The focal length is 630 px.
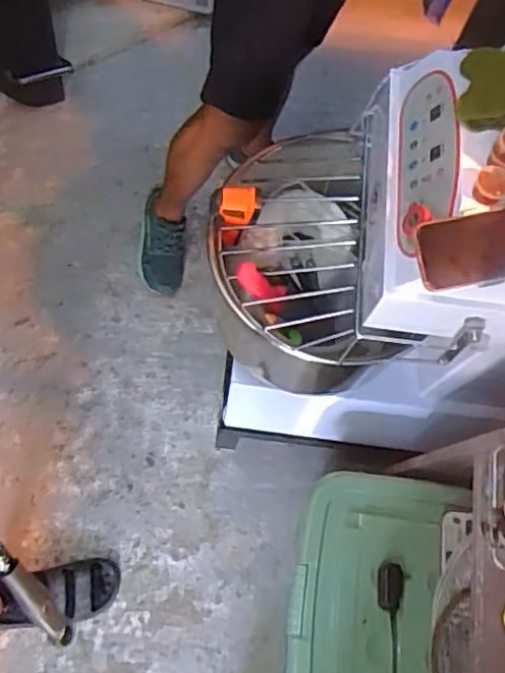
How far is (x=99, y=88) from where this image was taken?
5.882ft

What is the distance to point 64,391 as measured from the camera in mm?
1547

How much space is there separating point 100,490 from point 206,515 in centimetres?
25.5

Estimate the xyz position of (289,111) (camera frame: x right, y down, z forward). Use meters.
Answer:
(0.125, -0.760, 2.098)

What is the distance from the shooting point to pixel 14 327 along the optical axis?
1590mm

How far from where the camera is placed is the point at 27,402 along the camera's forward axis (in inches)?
60.48

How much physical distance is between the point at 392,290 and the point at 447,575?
546 millimetres

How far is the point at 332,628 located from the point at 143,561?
52.8 cm

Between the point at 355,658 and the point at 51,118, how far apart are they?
1.517 meters

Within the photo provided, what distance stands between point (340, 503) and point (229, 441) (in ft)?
1.415

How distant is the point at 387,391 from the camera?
1.244 metres

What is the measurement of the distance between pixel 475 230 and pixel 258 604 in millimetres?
1043

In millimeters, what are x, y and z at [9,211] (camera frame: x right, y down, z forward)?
(-662, -343, 1685)

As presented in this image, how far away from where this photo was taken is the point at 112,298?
164.5 cm

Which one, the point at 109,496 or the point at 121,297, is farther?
the point at 121,297

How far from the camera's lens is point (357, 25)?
201.3cm

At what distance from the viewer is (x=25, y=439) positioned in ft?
4.962

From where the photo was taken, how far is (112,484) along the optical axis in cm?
150.0

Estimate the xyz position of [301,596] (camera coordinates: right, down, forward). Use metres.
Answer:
(0.082, 0.436, 1.095)

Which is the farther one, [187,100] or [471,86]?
[187,100]

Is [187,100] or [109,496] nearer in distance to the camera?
[109,496]

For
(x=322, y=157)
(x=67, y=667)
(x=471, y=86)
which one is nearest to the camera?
(x=471, y=86)

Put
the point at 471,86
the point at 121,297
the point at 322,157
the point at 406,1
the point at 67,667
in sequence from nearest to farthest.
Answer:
1. the point at 471,86
2. the point at 322,157
3. the point at 67,667
4. the point at 121,297
5. the point at 406,1
